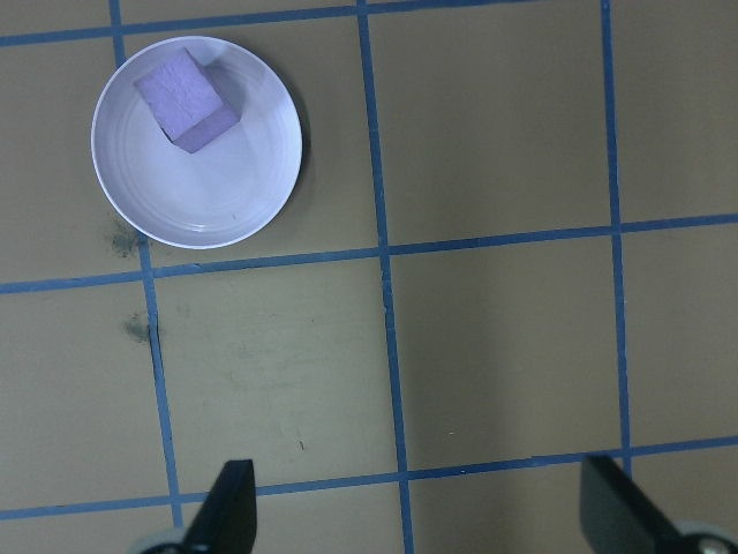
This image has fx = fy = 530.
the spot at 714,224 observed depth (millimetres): 554
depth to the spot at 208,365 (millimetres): 549
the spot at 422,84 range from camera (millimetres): 535
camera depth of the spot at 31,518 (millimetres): 555
